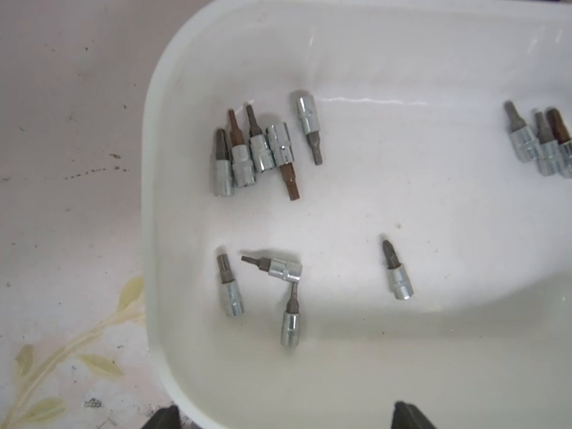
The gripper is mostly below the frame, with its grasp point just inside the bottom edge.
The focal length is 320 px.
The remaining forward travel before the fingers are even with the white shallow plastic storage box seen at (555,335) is 8.6 centimetres.
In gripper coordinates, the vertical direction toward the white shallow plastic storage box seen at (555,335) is down.
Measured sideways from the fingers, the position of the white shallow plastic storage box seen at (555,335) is 16.2 centimetres to the right.
